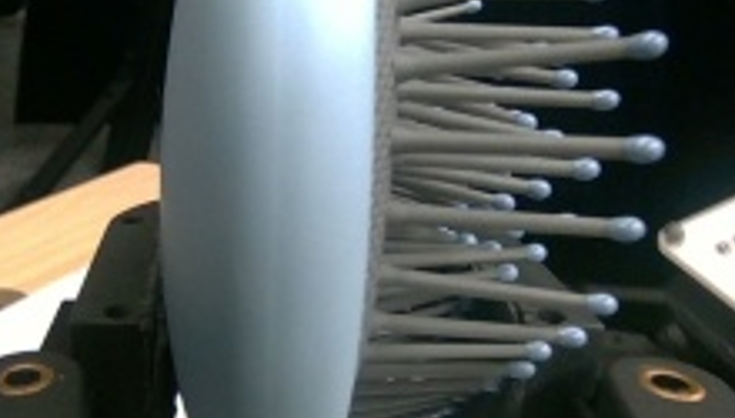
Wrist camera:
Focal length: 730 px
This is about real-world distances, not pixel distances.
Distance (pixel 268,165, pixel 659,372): 4.7 centimeters
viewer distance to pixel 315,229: 6.0 centimeters
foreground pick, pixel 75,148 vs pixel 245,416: pixel 245,416
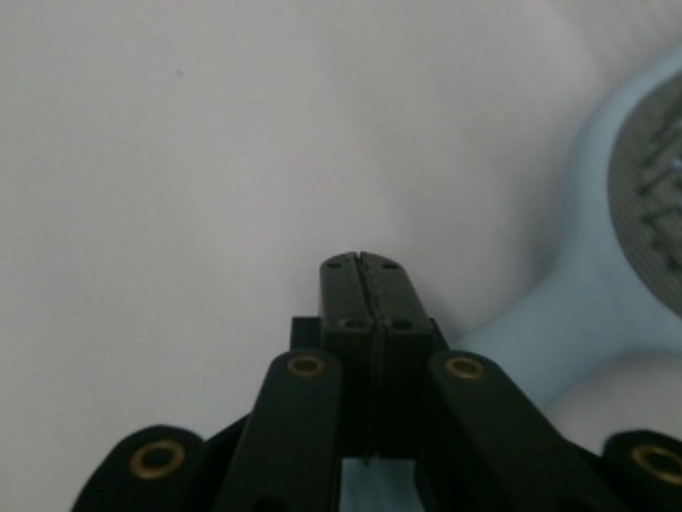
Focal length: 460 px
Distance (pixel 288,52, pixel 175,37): 3.5 centimeters
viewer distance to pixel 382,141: 12.6 centimeters
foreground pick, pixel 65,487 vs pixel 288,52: pixel 65,487
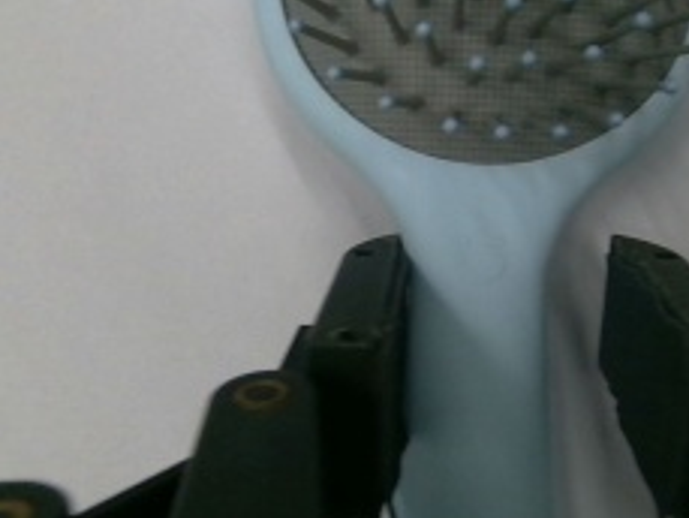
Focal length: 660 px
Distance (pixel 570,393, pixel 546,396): 2.3 centimeters
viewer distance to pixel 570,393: 10.3 centimeters
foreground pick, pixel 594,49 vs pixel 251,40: pixel 594,49
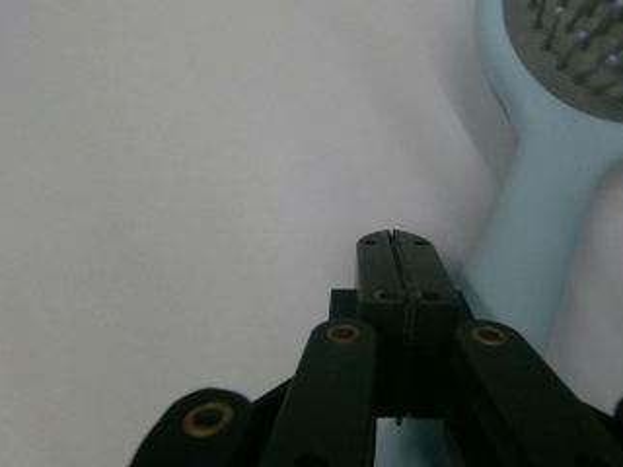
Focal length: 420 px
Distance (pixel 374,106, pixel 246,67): 4.4 centimeters
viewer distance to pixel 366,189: 12.1 centimeters
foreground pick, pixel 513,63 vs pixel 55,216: pixel 513,63
